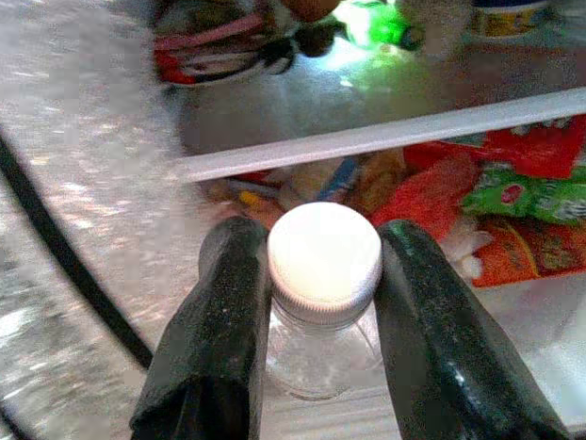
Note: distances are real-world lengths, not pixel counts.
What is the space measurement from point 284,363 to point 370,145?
0.23m

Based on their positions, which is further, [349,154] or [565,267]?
[565,267]

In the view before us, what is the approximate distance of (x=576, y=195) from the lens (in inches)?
14.49

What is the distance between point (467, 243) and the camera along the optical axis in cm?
39.7

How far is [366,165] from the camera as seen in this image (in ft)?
1.27

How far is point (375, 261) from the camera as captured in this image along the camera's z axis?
0.09 metres

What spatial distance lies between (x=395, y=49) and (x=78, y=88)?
0.38 m

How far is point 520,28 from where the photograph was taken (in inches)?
17.08

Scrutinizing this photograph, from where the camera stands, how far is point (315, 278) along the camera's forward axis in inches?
3.34

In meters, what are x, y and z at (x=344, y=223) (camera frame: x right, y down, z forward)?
(0.013, 0.001, 0.094)

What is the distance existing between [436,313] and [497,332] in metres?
0.01

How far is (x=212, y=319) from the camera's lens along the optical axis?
0.205 ft

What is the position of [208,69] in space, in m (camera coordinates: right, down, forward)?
(-0.094, -0.168, 0.427)

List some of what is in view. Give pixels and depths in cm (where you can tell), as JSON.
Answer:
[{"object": "white cap", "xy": [324, 260], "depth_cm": 8.7}, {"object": "little clear bottle", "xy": [324, 305]}]

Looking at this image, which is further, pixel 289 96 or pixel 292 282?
pixel 289 96

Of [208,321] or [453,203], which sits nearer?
[208,321]

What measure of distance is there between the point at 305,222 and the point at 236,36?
0.38 m

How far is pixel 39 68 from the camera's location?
0.458 ft
